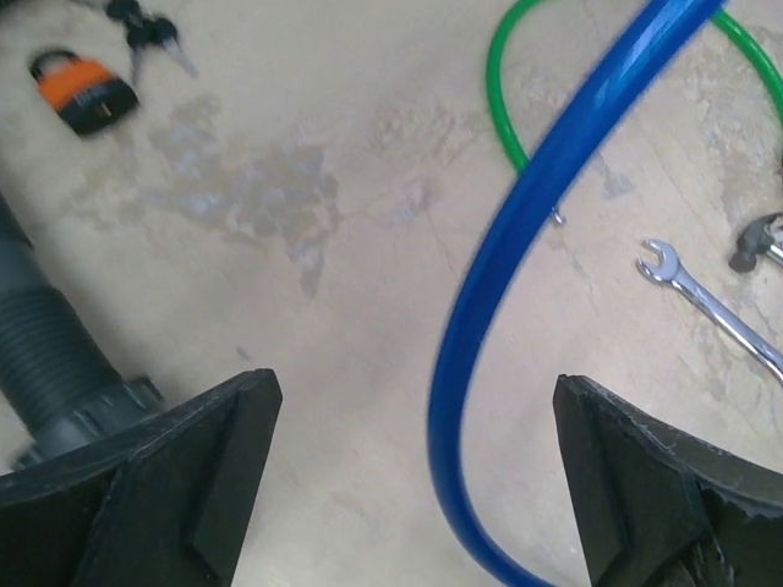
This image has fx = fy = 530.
fingertip approach offset of the hose at [467, 321] (cm): 1
remaining stroke from the fingertips to the padlock (cm): 24
fingertip-to-padlock lateral offset (cm; count right as positive): -22
the key at [165, 31] along-axis offset from the gripper tips (cm): 32
